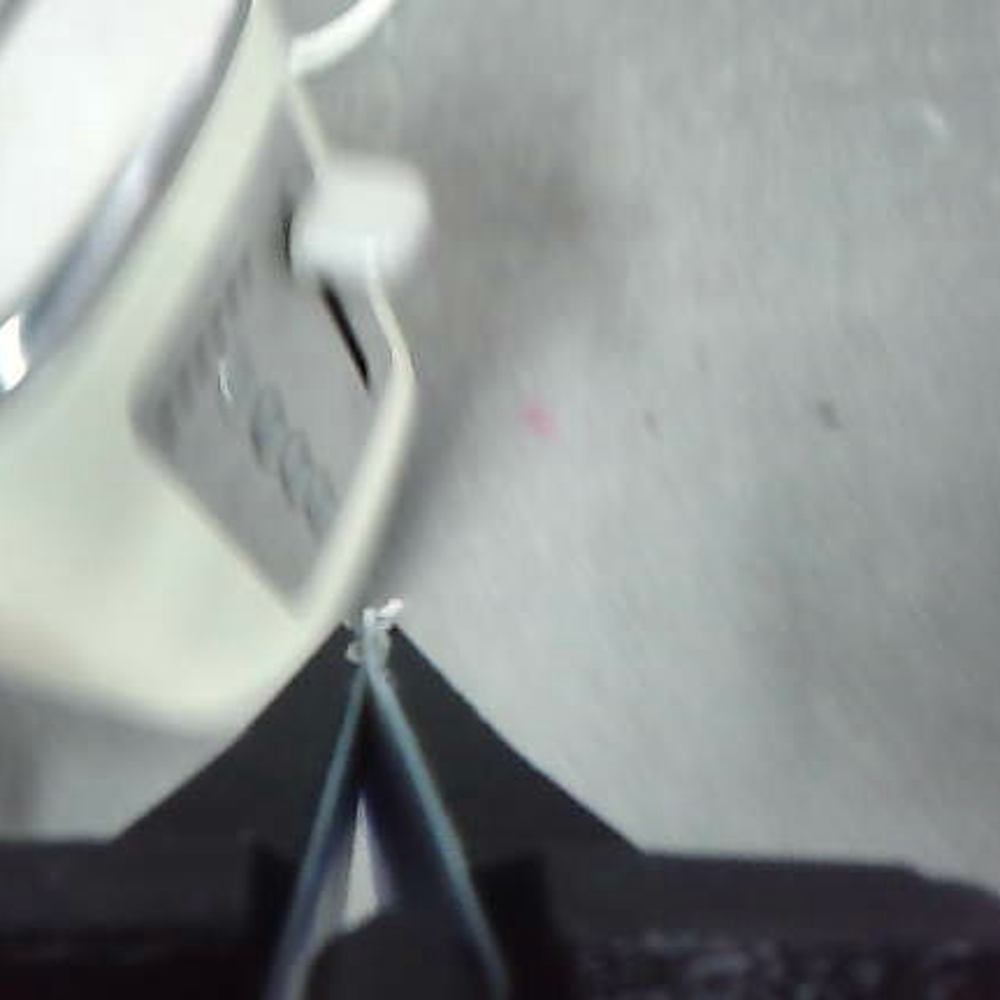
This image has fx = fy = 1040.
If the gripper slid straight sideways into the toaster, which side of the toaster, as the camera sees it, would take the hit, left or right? Right.
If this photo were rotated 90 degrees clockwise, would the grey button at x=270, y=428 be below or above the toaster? Below.
